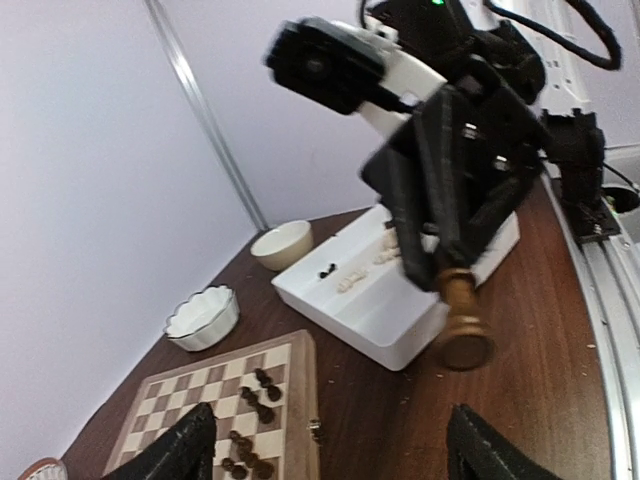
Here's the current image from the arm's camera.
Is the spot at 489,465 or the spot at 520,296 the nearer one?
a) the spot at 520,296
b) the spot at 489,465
b

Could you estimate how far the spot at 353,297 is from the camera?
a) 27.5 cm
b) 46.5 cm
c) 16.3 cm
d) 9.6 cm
b

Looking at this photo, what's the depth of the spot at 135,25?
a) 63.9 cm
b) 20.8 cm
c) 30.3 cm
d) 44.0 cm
a

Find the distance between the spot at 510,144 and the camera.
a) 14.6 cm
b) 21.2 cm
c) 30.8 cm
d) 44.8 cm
a

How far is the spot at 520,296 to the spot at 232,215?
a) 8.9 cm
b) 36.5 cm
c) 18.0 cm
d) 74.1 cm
d

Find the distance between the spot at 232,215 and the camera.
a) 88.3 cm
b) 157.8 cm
a

